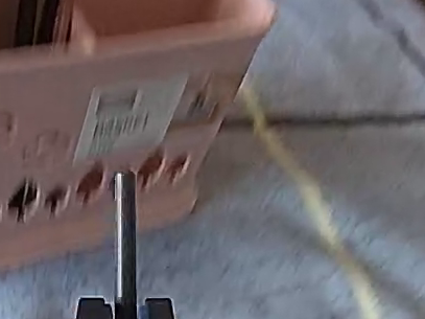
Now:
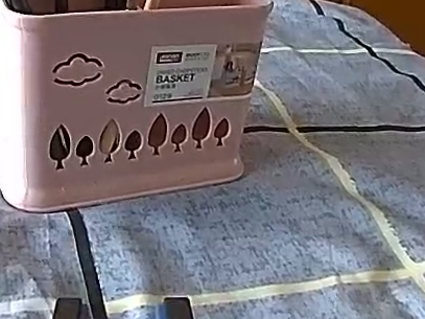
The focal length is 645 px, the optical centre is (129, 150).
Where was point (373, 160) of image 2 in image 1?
[356, 183]
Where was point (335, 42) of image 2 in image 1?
out of view
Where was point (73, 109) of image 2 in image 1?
out of view
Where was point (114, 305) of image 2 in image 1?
out of view
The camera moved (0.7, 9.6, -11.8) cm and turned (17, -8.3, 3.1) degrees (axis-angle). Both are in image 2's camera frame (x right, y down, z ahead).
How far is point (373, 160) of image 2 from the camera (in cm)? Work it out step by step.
Match in image 1: (356, 183)
Lens distortion: too large to triangulate
Estimated depth ~ 41.2 cm
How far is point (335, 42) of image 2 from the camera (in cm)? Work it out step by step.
Match in image 1: out of view, so can't triangulate
Estimated depth ~ 62.2 cm
